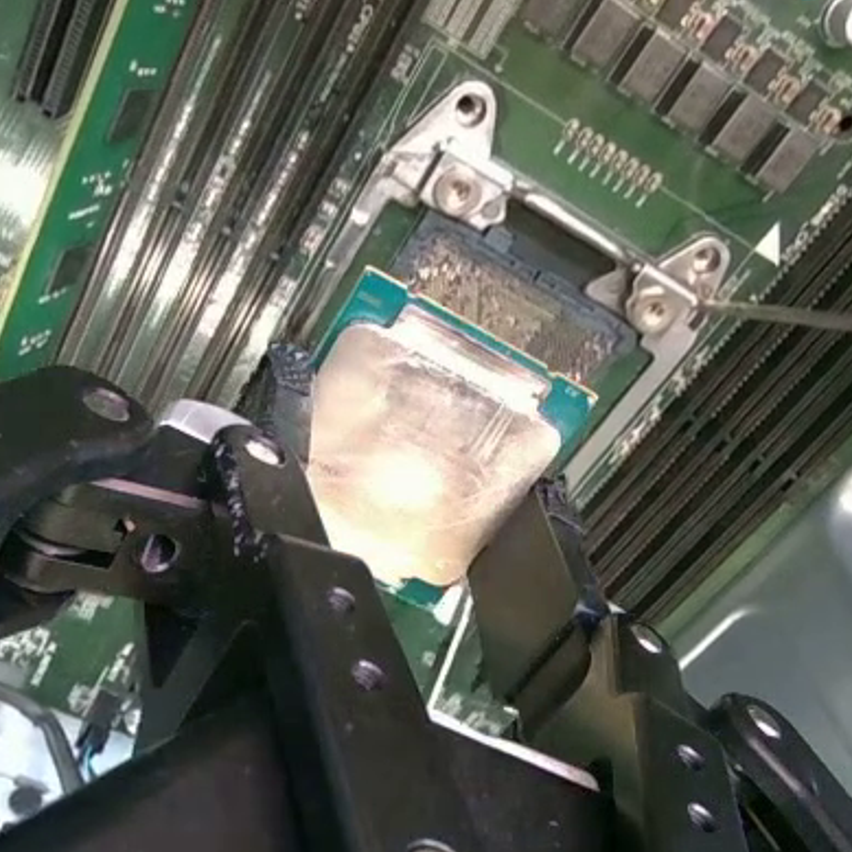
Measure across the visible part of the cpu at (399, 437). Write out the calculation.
Actual size ≈ 4.1 cm
Edge pixels: (310, 385), (513, 503)
Apparent size = √((513 − 310)² + (503 − 385)²) = 235 px
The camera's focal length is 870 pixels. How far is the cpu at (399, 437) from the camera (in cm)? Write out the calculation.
Depth = focal length × actual size ÷ apparent size = 870 × 4.1 ÷ 235 = 15.2 cm
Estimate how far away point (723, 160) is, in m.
0.160
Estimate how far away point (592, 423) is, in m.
0.192
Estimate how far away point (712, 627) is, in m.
0.220
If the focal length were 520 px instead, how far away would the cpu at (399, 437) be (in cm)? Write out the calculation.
Depth = focal length × actual size ÷ apparent size = 520 × 4.1 ÷ 235 = 9.1 cm
